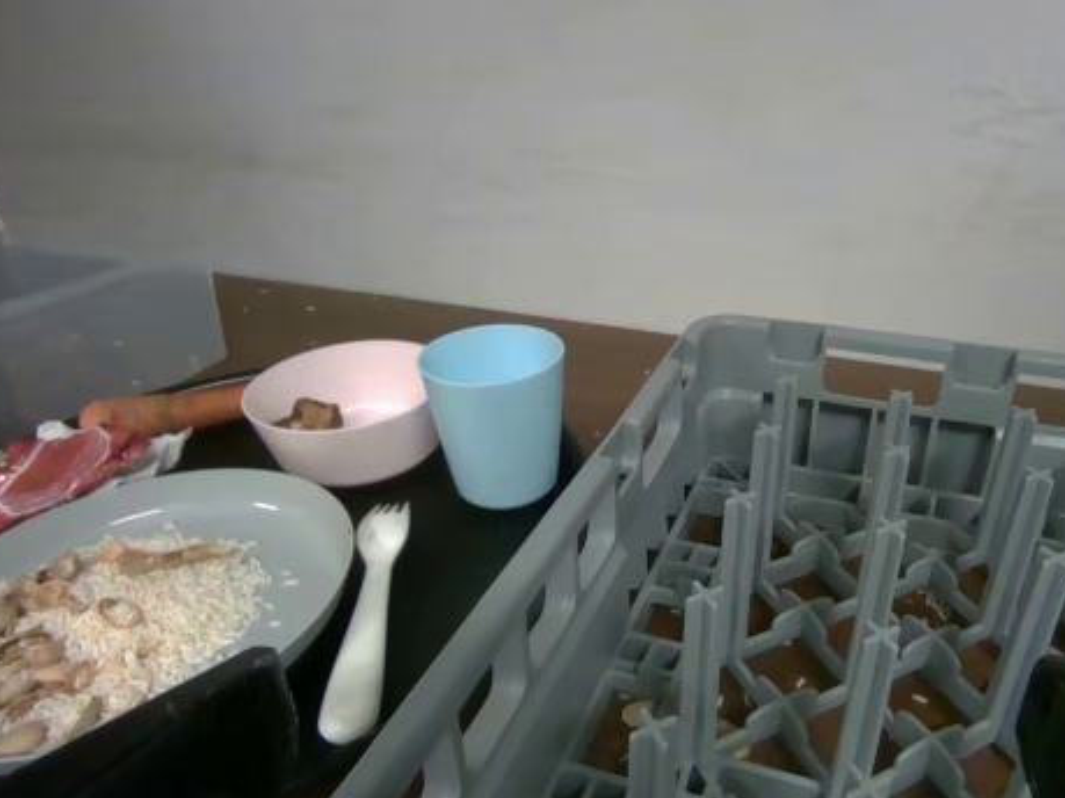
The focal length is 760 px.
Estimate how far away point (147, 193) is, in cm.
79.8
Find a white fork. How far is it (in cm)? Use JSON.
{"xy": [356, 685], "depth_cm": 30.3}
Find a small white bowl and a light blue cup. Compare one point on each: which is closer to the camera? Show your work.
Small white bowl: at (360, 374), depth ≈ 49.6 cm
Light blue cup: at (479, 421), depth ≈ 38.0 cm
Comparison: 38.0 < 49.6
Closer: light blue cup
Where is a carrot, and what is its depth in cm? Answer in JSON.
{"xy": [191, 409], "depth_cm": 48.6}
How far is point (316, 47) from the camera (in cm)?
65.7
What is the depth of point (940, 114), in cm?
52.2
